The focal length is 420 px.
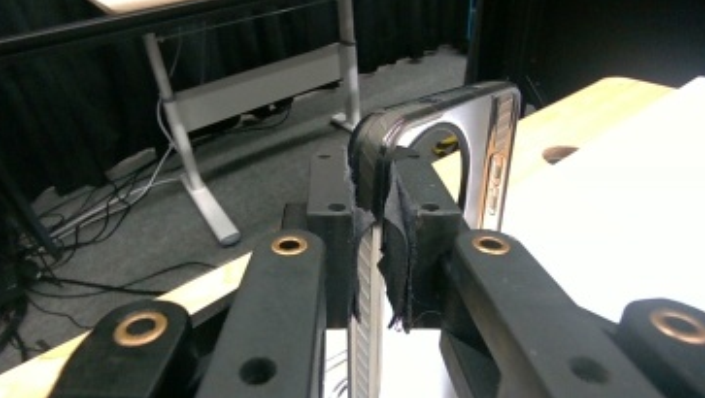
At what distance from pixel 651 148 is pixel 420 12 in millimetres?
2193

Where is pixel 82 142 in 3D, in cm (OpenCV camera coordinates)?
(-107.7, -22.5, 163.0)

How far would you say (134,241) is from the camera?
4.626 ft

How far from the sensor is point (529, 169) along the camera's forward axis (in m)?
0.427

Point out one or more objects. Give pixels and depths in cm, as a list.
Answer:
- white bench (641,218): 33.0 cm
- silver phone (467,148): 13.7 cm

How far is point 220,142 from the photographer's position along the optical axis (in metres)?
1.930

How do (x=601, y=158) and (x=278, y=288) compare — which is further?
(x=601, y=158)

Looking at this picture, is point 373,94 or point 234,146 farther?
point 373,94

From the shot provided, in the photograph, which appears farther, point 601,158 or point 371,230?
point 601,158

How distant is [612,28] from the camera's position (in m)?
1.229

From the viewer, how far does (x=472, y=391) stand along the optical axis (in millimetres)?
73

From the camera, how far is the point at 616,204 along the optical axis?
34.4 cm

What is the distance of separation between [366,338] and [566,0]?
1517mm

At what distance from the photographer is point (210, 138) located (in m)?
1.970

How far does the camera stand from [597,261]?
0.973ft

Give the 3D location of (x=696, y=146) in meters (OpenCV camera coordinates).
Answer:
(0.322, -0.049, 0.405)

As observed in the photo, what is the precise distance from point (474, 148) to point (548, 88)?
1.539m

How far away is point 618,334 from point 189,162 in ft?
5.189
